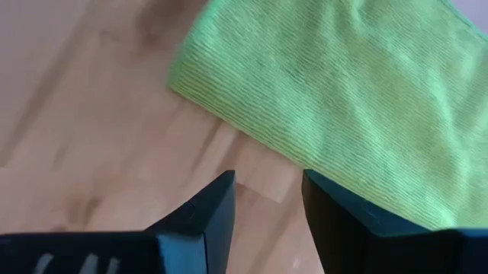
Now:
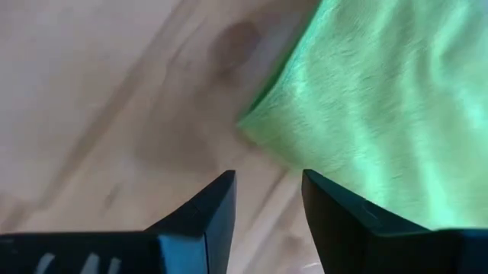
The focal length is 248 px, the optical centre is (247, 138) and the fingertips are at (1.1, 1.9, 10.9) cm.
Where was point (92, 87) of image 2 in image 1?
[36, 59]
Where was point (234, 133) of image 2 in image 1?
[165, 91]
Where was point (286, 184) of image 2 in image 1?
[221, 134]
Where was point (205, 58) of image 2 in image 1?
[132, 27]
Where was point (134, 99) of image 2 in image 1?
[73, 67]
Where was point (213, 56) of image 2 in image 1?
[140, 25]
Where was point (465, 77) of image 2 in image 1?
[388, 26]
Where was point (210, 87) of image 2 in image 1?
[139, 52]
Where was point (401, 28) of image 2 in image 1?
out of view
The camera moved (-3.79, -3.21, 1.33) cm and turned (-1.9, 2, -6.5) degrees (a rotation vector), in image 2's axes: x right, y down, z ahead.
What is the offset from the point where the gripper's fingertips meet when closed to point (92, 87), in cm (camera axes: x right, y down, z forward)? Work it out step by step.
Same point in image 1: (36, 59)
Lens distortion: small
Corrected for the turn = (36, 59) rotated by (1.9, -2, 6.5) degrees = (29, 22)
Shift in y = 22 − 87 = -65 px
Pixels from centre = 22 − 138 = -116 px
Depth = (focal length × move down − pixels from centre × move ahead) ÷ shift = (248 × (-3.21) − (-116) × 1.33) ÷ (-65) = (-796.08 − (-154.28)) ÷ (-65) = -641.8 ÷ (-65) = 9.9 cm
Right of the camera = (x − centre x) × depth ÷ focal length = (92 − 247) × 9.9 ÷ 248 = -6.2 cm
Down from the camera = (y − centre y) × depth ÷ focal length = (87 − 138) × 9.9 ÷ 248 = -2.0 cm
From the fingertips = (right, down, depth) − fingertips = (-6.2, -2.0, 9.9) − (1.1, 1.9, 10.9) = (-7.3, -3.9, -1.0) cm
If I closed now, would that point be between the fingertips? no
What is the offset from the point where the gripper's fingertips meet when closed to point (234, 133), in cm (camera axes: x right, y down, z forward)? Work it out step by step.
Same point in image 1: (165, 91)
Lens distortion: small
Corrected for the turn = (165, 91) rotated by (1.9, -2, 6.5) degrees = (161, 72)
Shift in x = 161 − 234 = -73 px
Pixels from centre = 161 − 247 = -86 px
Depth = (focal length × move right − pixels from centre × move ahead) ÷ shift = (248 × (-3.79) − (-86) × 1.33) ÷ (-73) = (-939.92 − (-114.38)) ÷ (-73) = -825.54 ÷ (-73) = 11.3 cm
Right of the camera = (x − centre x) × depth ÷ focal length = (234 − 247) × 11.3 ÷ 248 = -0.6 cm
Down from the camera = (y − centre y) × depth ÷ focal length = (133 − 138) × 11.3 ÷ 248 = -0.2 cm
From the fingertips = (right, down, depth) − fingertips = (-0.6, -0.2, 11.3) − (1.1, 1.9, 10.9) = (-1.7, -2.1, 0.4) cm
If I closed now, would that point be between the fingertips? maybe
